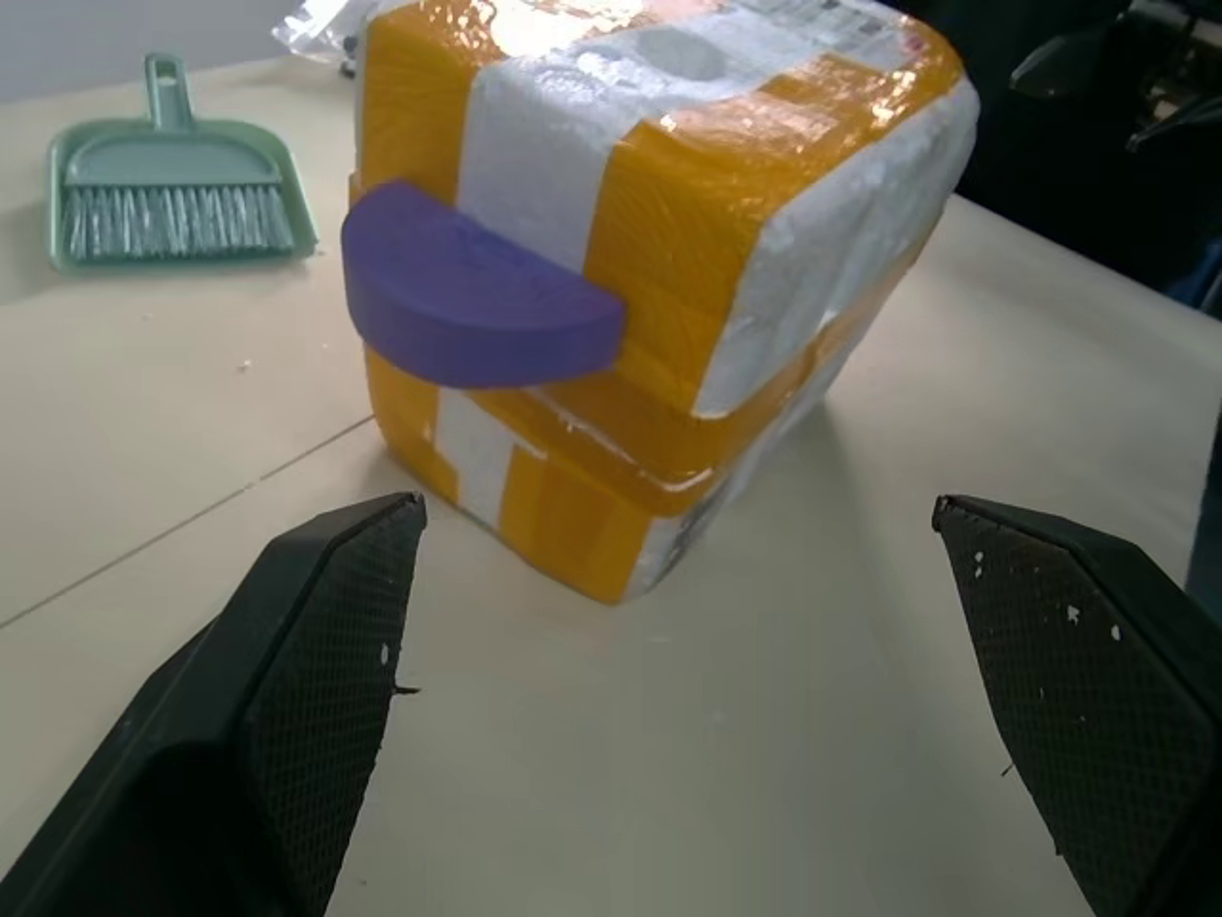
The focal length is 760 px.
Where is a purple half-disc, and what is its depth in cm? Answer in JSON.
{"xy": [480, 287], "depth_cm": 20.7}
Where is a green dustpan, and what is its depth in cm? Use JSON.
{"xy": [163, 191], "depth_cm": 41.6}
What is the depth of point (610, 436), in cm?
24.7
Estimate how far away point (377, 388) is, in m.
0.320
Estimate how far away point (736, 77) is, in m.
0.224
